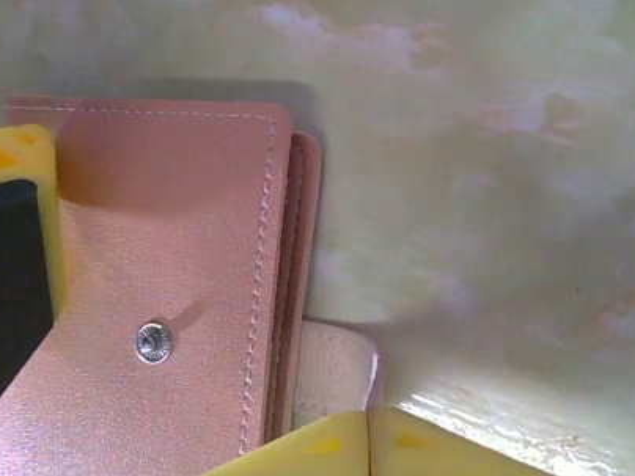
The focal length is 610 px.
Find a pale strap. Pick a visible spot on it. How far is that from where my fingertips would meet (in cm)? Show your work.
Where the fingertips would meet: pixel (368, 440), depth ≈ 9.3 cm
Pale strap: pixel (340, 376), depth ≈ 13.5 cm
Ahead = object depth - fingertip depth = 13.5 - 9.3 = 4.2 cm
Right of the fingertips ≈ -0.5 cm
Down from the fingertips ≈ 0.2 cm
Distance = sqrt(ahead^2 + right^2 + down^2) = sqrt(4.2^2 + (-0.5)^2 + 0.2^2) = 4.2 cm
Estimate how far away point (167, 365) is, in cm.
13.8
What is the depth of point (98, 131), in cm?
13.9
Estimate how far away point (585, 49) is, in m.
0.116
